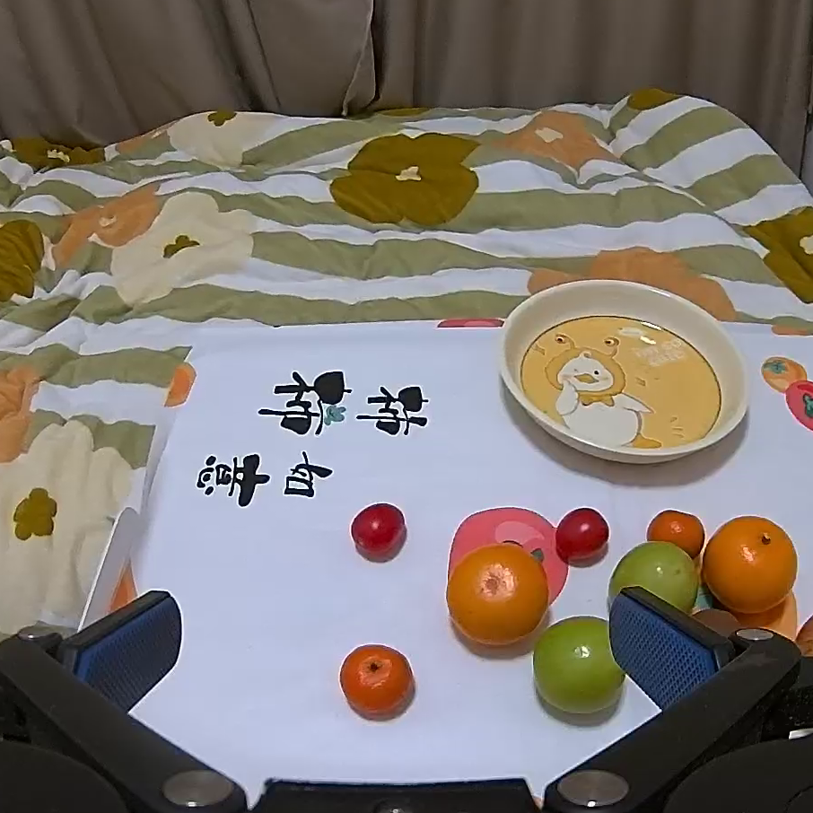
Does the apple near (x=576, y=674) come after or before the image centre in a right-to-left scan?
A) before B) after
A
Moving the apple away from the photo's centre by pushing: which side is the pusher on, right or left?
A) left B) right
A
